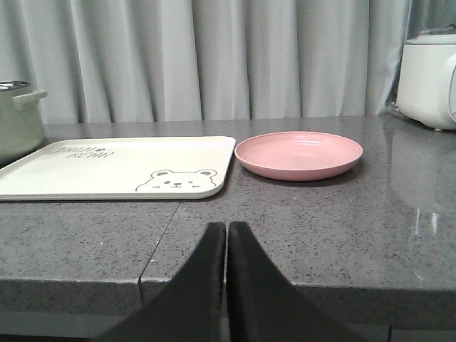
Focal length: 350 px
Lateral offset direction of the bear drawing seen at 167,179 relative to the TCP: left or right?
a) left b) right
a)
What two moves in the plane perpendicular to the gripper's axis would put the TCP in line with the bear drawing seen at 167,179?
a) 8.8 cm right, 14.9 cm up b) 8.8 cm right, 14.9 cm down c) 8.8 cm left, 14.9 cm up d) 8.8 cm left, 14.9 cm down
d)
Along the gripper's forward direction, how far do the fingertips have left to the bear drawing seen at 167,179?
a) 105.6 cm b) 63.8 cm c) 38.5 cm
c)
